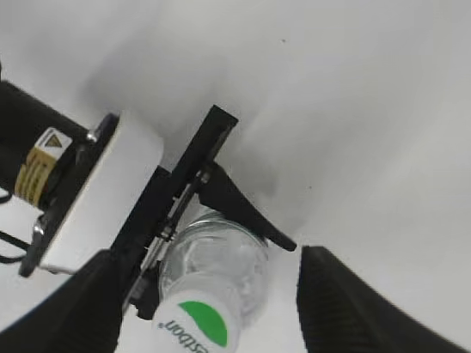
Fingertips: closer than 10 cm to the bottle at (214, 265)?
yep
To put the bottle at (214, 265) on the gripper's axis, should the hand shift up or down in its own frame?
down
